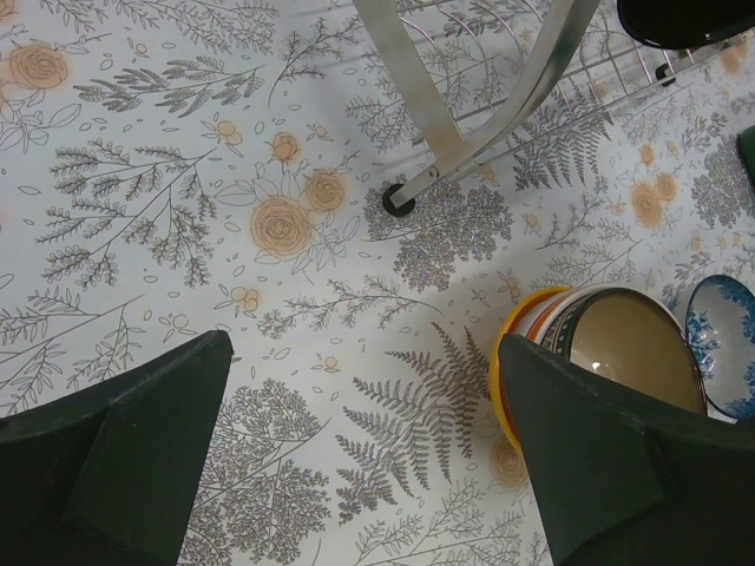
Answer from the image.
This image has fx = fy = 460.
Q: Is the dish rack at pixel (583, 67) currently left of the gripper? True or false?
A: false
Q: The gripper won't move. Which way, right or left in this image, does the blue-patterned bowl at pixel (720, 321) have to travel to get in line with it?
A: left
Q: In screen terms, is the blue-patterned bowl at pixel (720, 321) up or down from the dish rack at pixel (583, 67)?
A: down
